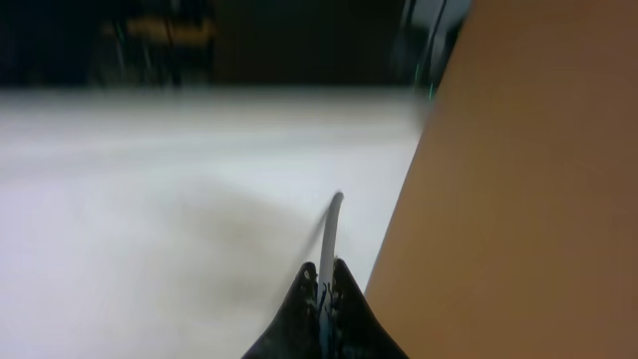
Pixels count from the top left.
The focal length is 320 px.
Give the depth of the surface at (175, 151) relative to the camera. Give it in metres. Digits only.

0.257

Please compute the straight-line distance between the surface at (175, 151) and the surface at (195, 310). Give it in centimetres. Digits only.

20.0

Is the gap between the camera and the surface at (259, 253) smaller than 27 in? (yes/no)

Yes

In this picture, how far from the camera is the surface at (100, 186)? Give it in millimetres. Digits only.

239

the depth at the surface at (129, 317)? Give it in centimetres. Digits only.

31.6

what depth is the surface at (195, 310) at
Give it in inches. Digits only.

14.2

